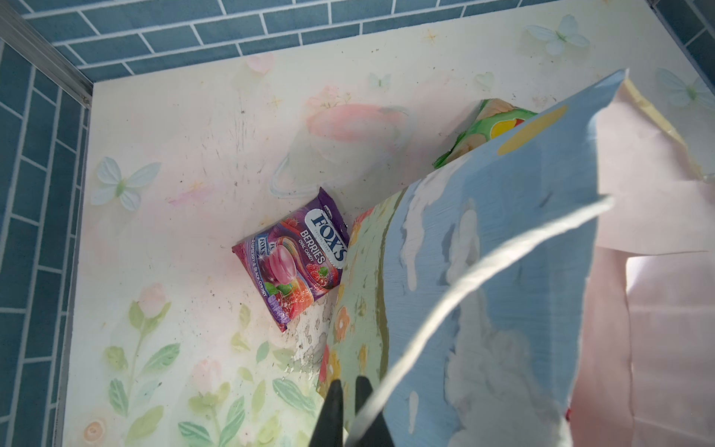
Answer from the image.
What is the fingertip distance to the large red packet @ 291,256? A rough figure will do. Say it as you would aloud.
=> Two hundred sixty-one millimetres.
